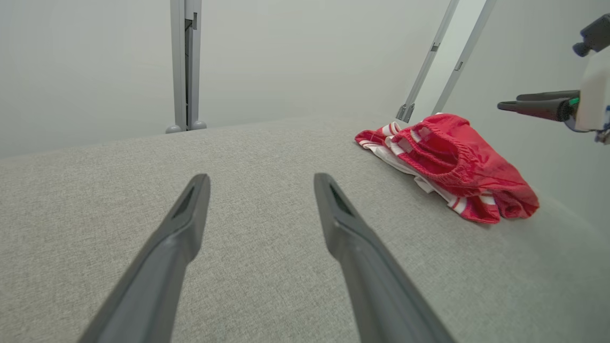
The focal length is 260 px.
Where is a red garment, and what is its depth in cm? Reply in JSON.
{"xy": [450, 154], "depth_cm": 30.7}
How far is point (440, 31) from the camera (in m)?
1.079
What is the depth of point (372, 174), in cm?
34.8
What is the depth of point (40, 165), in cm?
28.6
